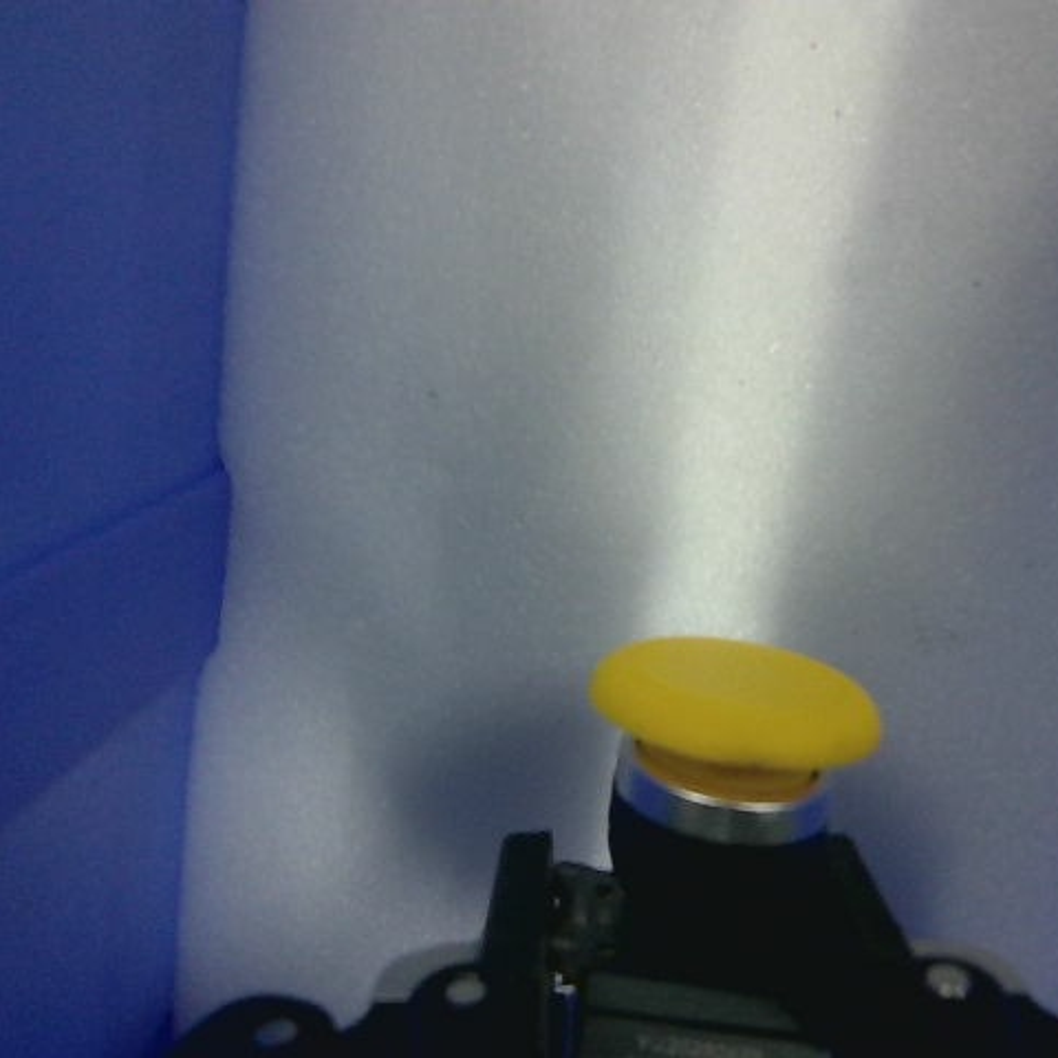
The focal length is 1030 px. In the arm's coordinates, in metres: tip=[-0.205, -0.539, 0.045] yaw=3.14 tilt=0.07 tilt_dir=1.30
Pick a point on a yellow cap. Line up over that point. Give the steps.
Yellow cap: pixel (735, 704)
Going straight down, the gripper lands at: (677, 898)
Offset right in the image ≈ 0.009 m
Offset up in the image ≈ 0.032 m
Image right, in the arm's axes = (cos(yaw), sin(yaw)) = (cos(3.14), sin(3.14)) = (-1.000, 0.002)
Image up, in the arm's axes = (-sin(yaw), cos(yaw)) = (-0.002, -1.000)
Move = offset right · image right + offset up · image up = 0.009 · (-1.000, 0.002) + 0.032 · (-0.002, -1.000) = (-0.009, -0.032) m
Goal = tip + move = (-0.205, -0.539) + (-0.009, -0.032) = (-0.214, -0.571) m
Length of the move = √((-0.009)² + (-0.032)²) = 0.033 m
Lined up before the move (within 0.02 m)? 0.033 ≥ 0.02, so no
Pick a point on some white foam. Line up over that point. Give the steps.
White foam: pixel (552, 331)
Going straight down, the gripper lands at: (677, 898)
Offset right in the image ≈ -0.017 m
Offset up in the image ≈ 0.087 m
Image right, in the arm's axes = (cos(yaw), sin(yaw)) = (cos(3.14), sin(3.14)) = (-1.000, 0.002)
Image up, in the arm's axes = (-sin(yaw), cos(yaw)) = (-0.002, -1.000)
Move = offset right · image right + offset up · image up = -0.017 · (-1.000, 0.002) + 0.087 · (-0.002, -1.000) = (0.017, -0.087) m
Goal = tip + move = (-0.205, -0.539) + (0.017, -0.087) = (-0.188, -0.626) m
Length of the move = √(0.017² + (-0.087)²) = 0.089 m
Lined up before the move (within 0.02 m)? 0.089 ≥ 0.02, so no
